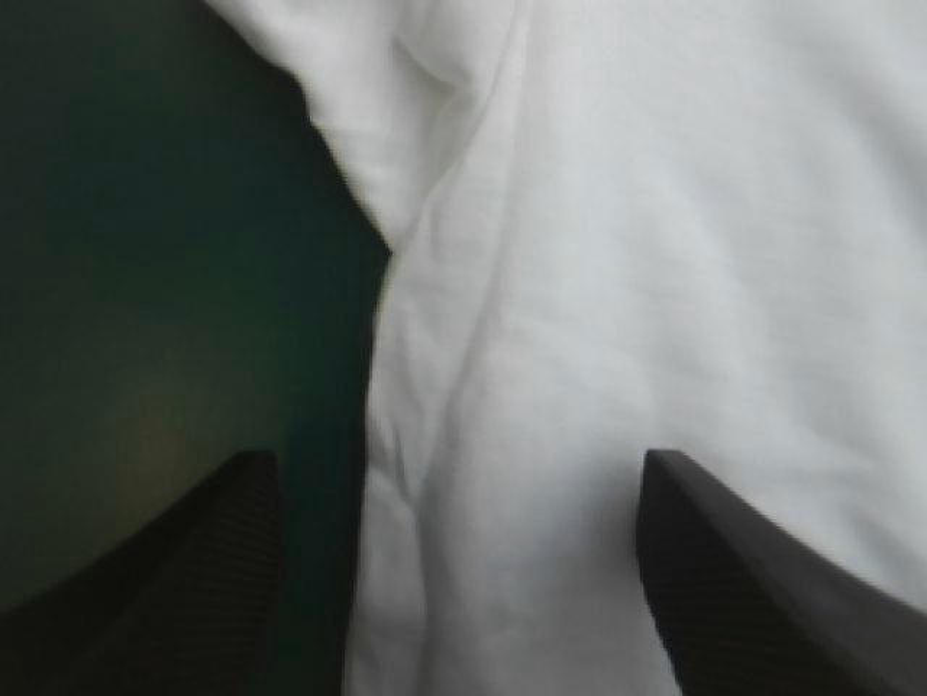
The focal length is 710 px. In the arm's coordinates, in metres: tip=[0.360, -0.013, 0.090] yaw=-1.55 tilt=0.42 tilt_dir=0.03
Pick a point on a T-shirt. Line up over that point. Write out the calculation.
T-shirt: at (648, 209)
Spot straight below the gripper: (466, 485)
Offset right in the picture ≈ 0.037 m
Offset up in the picture ≈ 0.051 m
Picture right, in the arm's axes = (cos(yaw), sin(yaw)) = (cos(-1.55), sin(-1.55)) = (0.021, -1.000)
Picture up, in the arm's axes = (-sin(yaw), cos(yaw)) = (1.000, 0.021)
Move = offset right × picture right + offset up × picture up = 0.037 × (0.021, -1.000) + 0.051 × (1.000, 0.021) = (0.052, -0.036) m
Goal = tip + move = (0.360, -0.013) + (0.052, -0.036) = (0.412, -0.049) m
Distance to move = √(0.052² + (-0.036)²) = 0.063 m
Already lined up (within 0.02 m)? 0.063 ≥ 0.02, so no
